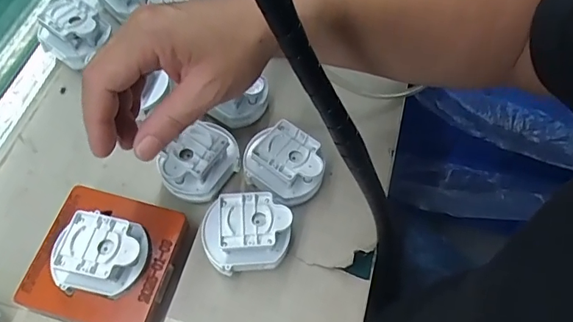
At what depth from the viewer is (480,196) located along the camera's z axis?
0.956 metres

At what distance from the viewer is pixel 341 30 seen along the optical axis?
12.40 inches

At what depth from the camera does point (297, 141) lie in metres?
0.394

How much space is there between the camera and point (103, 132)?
28.3 centimetres

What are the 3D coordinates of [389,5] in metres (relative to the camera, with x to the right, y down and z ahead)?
(0.070, -0.106, 0.319)

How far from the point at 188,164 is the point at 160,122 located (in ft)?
0.321

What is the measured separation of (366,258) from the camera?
38.1 cm

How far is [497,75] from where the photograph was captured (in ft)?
1.245

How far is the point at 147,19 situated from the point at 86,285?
0.200 meters

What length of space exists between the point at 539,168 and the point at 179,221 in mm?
784

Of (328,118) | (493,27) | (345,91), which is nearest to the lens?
(328,118)

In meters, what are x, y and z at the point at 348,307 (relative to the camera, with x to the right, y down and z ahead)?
(0.050, 0.118, 0.376)

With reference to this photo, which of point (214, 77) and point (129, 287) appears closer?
point (214, 77)

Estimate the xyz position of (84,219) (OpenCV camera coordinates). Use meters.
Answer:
(-0.149, 0.043, 0.346)

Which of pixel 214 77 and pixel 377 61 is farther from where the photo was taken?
pixel 377 61

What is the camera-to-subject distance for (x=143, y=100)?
431mm

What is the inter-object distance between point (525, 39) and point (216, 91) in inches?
9.44

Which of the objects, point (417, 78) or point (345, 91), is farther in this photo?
point (345, 91)

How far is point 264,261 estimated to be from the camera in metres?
0.370

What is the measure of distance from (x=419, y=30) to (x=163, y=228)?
0.814 feet

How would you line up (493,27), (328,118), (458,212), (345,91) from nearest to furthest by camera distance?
(328,118) < (493,27) < (345,91) < (458,212)

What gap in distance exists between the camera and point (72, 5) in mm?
452

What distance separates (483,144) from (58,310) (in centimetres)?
72.3
